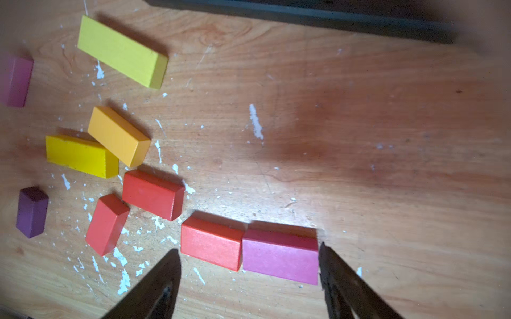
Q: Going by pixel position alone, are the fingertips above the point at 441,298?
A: Yes
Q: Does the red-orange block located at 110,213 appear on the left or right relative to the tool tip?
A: Left
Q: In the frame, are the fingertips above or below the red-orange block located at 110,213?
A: Below
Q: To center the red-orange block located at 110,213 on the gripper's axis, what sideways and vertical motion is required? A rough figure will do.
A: 148 millimetres to the left, 47 millimetres down
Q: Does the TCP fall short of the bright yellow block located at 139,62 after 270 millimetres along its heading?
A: No
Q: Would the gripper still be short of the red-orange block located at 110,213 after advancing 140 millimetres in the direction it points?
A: No
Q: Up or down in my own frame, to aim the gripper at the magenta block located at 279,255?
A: Down
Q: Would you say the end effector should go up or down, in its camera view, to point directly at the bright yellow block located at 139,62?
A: Up
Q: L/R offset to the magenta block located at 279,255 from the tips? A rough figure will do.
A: 22 millimetres to the right
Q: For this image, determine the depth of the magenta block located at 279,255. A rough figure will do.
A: 142 millimetres
